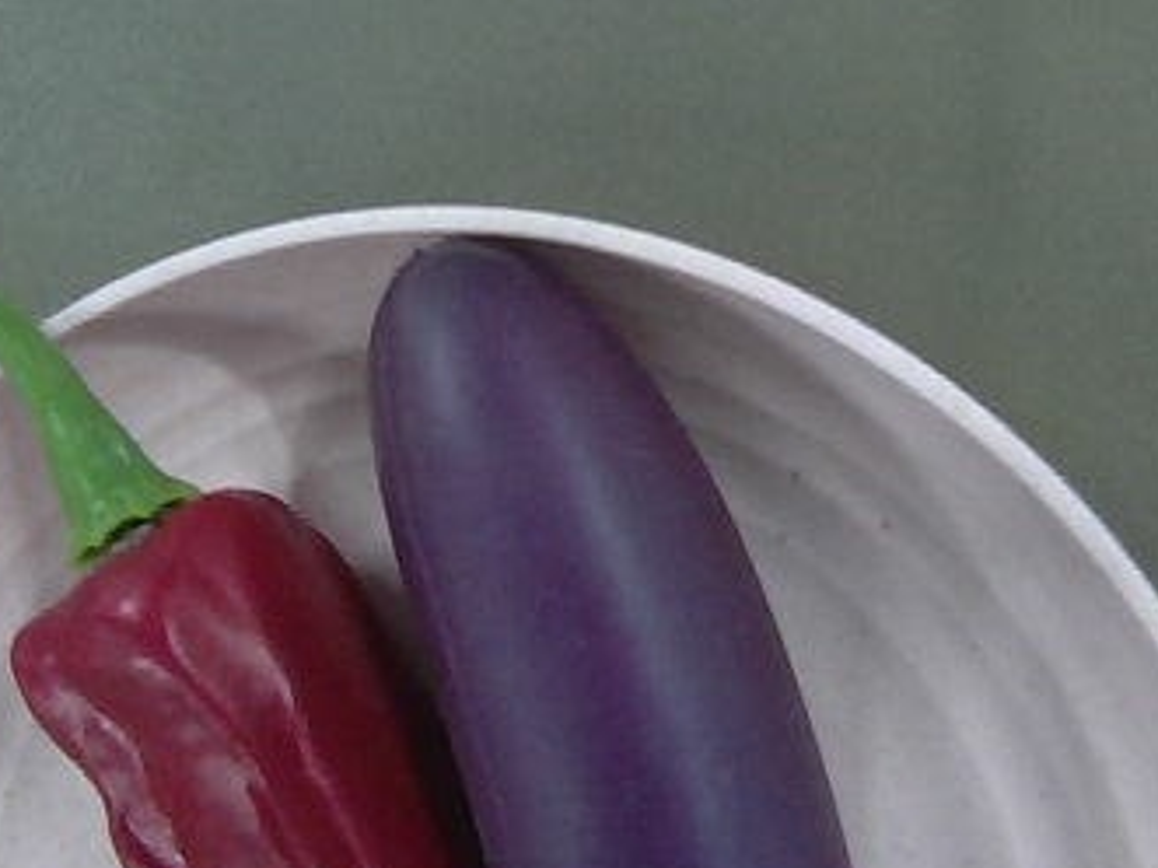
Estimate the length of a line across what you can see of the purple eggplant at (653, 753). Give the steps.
Physical size: about 3.8 cm
Opposite edges: (469, 798), (805, 717)
Apparent size = sqrt((805 - 469)^2 + (798 - 717)^2) = 346 px
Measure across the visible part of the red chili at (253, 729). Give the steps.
Physical size: about 3.5 cm
Opposite edges: (104, 799), (390, 667)
Apparent size = sqrt((390 - 104)^2 + (799 - 667)^2) = 315 px
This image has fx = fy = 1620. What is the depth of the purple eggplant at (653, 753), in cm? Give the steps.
Depth = focal length * physical size / apparent size = 1620 * 3.8 / 346 = 17.8 cm
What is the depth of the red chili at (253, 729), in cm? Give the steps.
Depth = focal length * physical size / apparent size = 1620 * 3.5 / 315 = 18.0 cm
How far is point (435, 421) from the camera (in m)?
0.178
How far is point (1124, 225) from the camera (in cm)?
20.0
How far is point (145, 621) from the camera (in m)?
0.182
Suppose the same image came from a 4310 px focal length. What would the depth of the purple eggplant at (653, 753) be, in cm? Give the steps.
Depth = focal length * physical size / apparent size = 4310 * 3.8 / 346 = 47.3 cm
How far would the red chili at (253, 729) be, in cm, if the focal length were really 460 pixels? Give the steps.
Depth = focal length * physical size / apparent size = 460 * 3.5 / 315 = 5.1 cm
